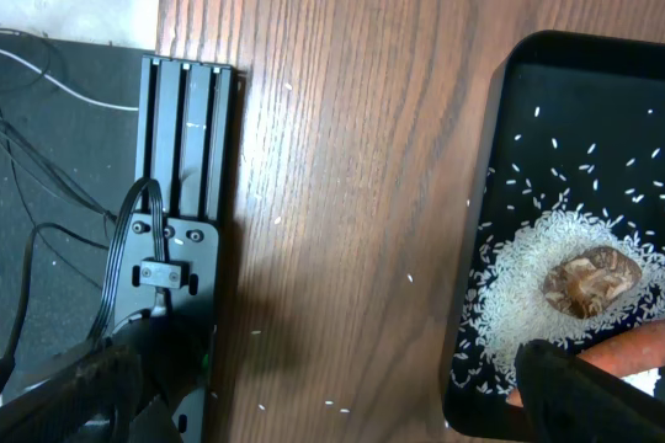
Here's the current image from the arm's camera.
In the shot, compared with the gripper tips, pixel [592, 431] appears lower.
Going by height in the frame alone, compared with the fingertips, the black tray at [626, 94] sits higher.
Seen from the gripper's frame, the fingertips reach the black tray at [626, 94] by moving 204 mm to the right, 32 mm up and 213 mm forward.
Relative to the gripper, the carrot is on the right.
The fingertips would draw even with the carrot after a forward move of 142 mm.
